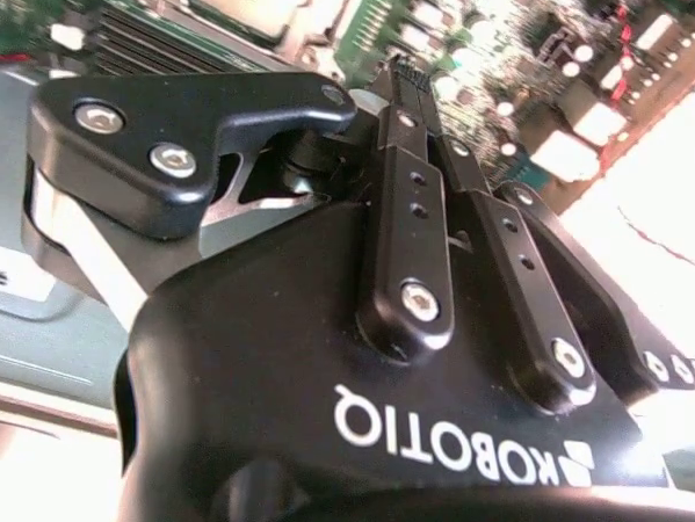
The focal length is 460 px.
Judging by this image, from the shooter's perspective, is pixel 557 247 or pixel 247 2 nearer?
pixel 557 247

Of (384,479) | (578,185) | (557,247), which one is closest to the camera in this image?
(384,479)

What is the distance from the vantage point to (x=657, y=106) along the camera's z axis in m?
0.18

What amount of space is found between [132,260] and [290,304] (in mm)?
25

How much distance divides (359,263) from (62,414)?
108 millimetres

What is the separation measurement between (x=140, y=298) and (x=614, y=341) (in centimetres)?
8.3

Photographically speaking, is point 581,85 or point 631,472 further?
point 581,85

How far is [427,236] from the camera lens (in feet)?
0.26

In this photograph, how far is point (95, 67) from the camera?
20.4cm

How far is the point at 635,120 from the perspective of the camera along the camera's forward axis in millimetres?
186

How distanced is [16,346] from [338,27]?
163 mm

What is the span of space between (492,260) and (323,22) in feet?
0.48

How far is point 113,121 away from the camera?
0.231ft

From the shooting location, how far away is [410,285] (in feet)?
0.22

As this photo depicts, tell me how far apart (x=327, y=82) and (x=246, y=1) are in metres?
0.10

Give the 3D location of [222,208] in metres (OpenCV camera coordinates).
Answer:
(-0.025, -0.011, 0.093)

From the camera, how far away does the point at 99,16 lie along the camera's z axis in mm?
189

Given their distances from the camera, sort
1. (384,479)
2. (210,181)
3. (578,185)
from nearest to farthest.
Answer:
(384,479), (210,181), (578,185)

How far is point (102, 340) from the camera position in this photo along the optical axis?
15.0 cm

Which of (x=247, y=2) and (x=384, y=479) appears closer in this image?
(x=384, y=479)

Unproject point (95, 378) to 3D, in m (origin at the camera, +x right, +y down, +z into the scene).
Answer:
(-0.077, 0.036, 0.140)

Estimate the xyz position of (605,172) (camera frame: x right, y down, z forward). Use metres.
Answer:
(0.109, -0.038, 0.194)

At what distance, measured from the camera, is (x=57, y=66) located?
19.0 centimetres
